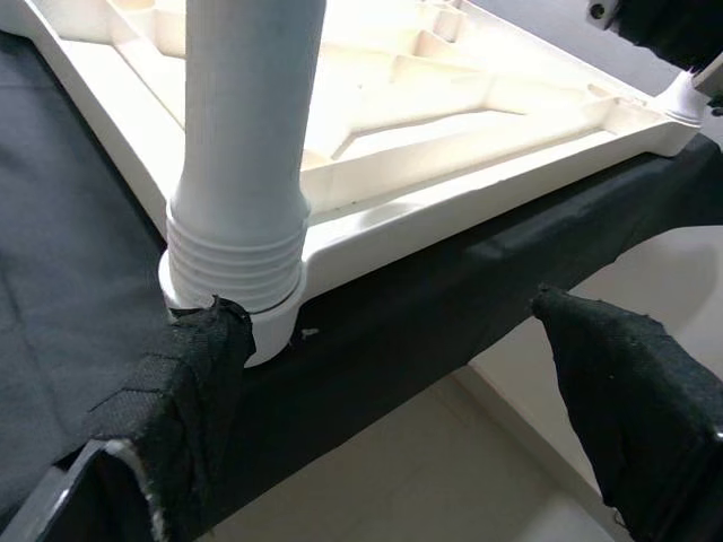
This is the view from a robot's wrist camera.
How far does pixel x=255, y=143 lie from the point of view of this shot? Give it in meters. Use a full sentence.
Along the camera's viewing axis, pixel x=255, y=143 is 0.110 meters out.
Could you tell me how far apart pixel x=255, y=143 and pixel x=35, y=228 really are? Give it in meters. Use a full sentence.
Pixel x=255, y=143 and pixel x=35, y=228 sit about 0.127 meters from each other.
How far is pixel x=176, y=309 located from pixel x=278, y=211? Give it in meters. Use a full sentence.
The actual distance between pixel x=176, y=309 and pixel x=278, y=211 is close to 0.062 meters.
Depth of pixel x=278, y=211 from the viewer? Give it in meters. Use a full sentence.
Pixel x=278, y=211 lies at roughly 0.129 meters from the camera.
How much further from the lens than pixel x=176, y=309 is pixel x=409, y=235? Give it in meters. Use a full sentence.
The depth gap between pixel x=176, y=309 and the farther pixel x=409, y=235 is 0.052 meters.
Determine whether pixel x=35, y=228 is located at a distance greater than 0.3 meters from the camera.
No.
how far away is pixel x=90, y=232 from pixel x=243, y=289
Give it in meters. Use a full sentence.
The direct distance between pixel x=243, y=289 and pixel x=90, y=232 works out to 0.087 meters.
